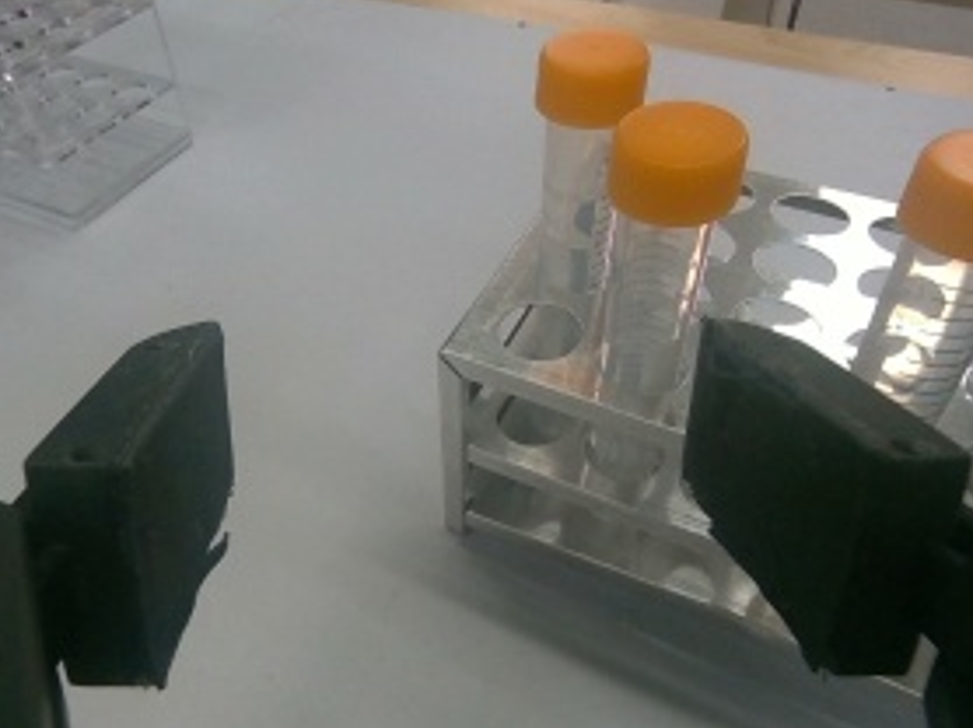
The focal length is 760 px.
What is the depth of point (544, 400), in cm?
16.3
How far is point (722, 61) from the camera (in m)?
0.409
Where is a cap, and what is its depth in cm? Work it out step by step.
Location: (680, 141)
Edge pixels: (610, 164), (743, 164)
Span in pixels = 743 - 610 = 133 px
Real span ≈ 2.0 cm
Depth = focal length × real span / span in pixels = 760 × 2.0 / 133 = 11.4 cm
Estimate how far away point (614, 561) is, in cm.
19.4
